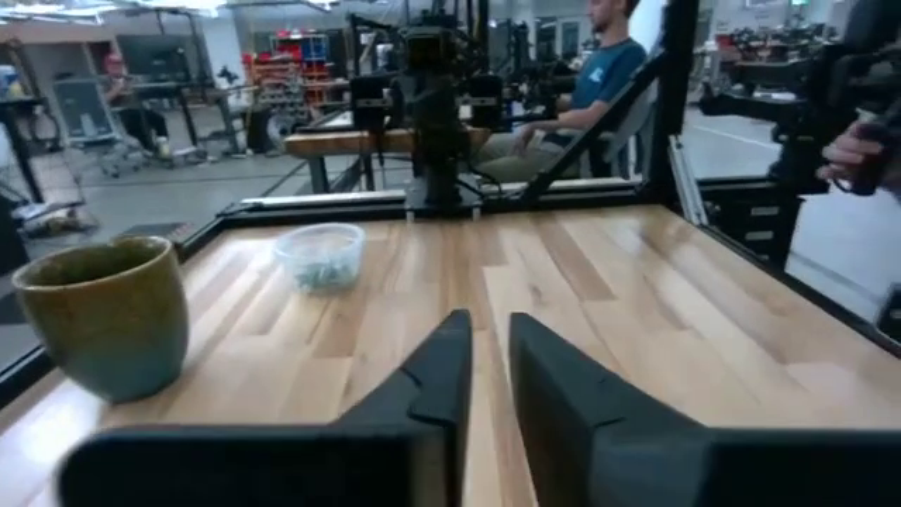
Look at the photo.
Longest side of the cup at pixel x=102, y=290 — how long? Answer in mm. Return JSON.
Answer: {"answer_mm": 137}
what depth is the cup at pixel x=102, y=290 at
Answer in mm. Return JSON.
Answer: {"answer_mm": 332}
